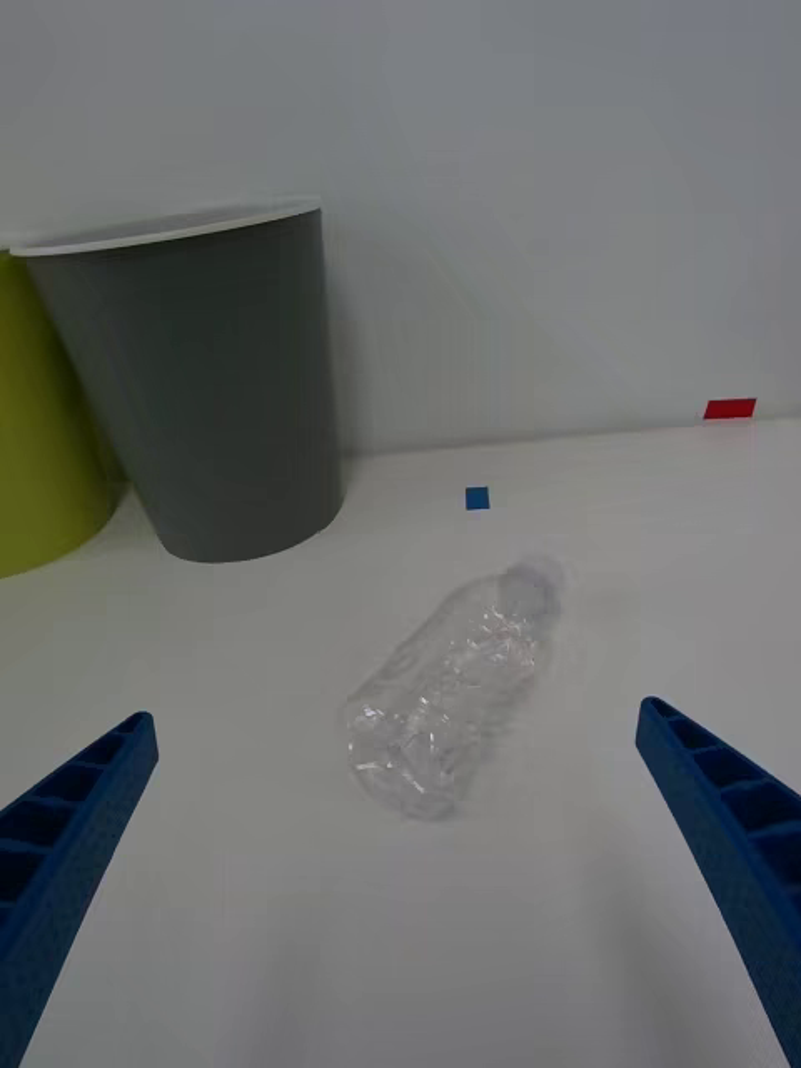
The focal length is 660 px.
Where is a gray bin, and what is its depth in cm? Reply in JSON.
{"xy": [212, 372], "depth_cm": 40.9}
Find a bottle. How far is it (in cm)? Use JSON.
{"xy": [418, 731], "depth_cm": 33.3}
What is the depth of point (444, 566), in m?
0.46
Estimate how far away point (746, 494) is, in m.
0.49
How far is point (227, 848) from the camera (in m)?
0.29
